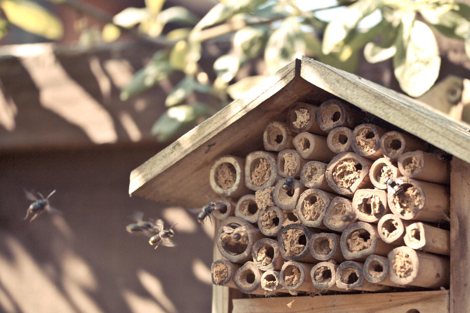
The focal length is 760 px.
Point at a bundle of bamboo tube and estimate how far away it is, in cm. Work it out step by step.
Pixel: (331, 208)
Edge pixels: (215, 213), (448, 206)
Apparent size = sqrt((448 - 215)^2 + (213 - 206)^2) = 233 px
Physical size: about 9.3 cm
Distance = focal length * physical size / apparent size = 760 * 9.3 / 233 = 30.3 cm
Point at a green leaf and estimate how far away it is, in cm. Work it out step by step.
Pixel: (416, 57)
Edge pixels: (415, 21), (418, 96)
Apparent size = sqrt((418 - 415)^2 + (96 - 21)^2) = 75 px
Physical size: about 3.6 cm
Distance = focal length * physical size / apparent size = 760 * 3.6 / 75 = 36.5 cm
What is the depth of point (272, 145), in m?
0.324
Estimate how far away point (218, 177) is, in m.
0.335
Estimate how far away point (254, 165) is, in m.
0.327
